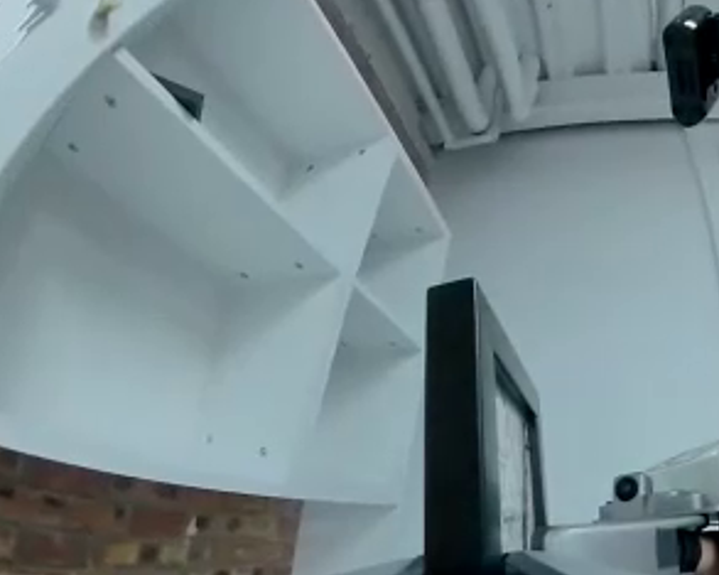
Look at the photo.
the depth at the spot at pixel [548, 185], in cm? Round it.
~129 cm.
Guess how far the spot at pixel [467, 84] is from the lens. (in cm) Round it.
~118 cm.
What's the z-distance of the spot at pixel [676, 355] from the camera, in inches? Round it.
~29 in.
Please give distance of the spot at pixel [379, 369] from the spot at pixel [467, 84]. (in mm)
~989 mm.
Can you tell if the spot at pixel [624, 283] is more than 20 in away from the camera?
Yes.
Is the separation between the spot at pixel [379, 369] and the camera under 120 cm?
Yes.
